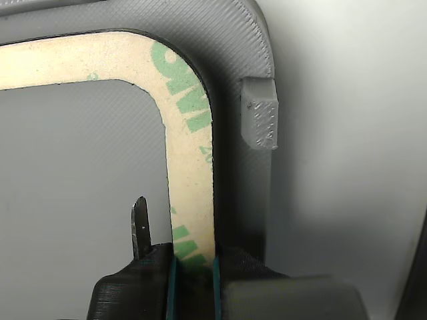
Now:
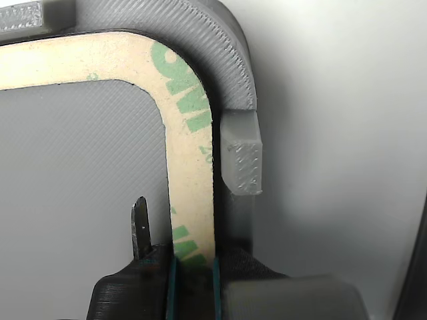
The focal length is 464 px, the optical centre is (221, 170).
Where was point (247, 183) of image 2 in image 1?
[264, 138]
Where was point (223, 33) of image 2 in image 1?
[245, 8]
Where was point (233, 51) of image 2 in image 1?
[254, 24]
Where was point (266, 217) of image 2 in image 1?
[282, 190]
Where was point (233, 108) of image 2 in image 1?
[253, 76]
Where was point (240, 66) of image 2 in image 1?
[260, 38]
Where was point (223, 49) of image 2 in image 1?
[244, 23]
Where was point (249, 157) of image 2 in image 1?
[266, 114]
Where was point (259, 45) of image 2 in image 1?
[278, 27]
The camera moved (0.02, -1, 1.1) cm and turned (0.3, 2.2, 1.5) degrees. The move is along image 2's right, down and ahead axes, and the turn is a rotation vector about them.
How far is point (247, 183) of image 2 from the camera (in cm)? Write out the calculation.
Match in image 1: (264, 138)
Lens distortion: small
Without the rotation = (264, 138) rotated by (-0.3, -2.2, -1.5) degrees = (245, 140)
Parallax in y = 140 − 183 = -43 px
Pixels from centre = 140 − 170 = -30 px
Depth = (focal length × move down − pixels from centre × move ahead) / parallax = (464 × (-1) − (-30) × 1.1) / (-43) = (-464 − (-33)) / (-43) = -431 / (-43) = 10.0 cm
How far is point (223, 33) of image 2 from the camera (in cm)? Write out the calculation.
Match in image 1: (245, 8)
Lens distortion: too large to triangulate
Depth ≈ 10.3 cm
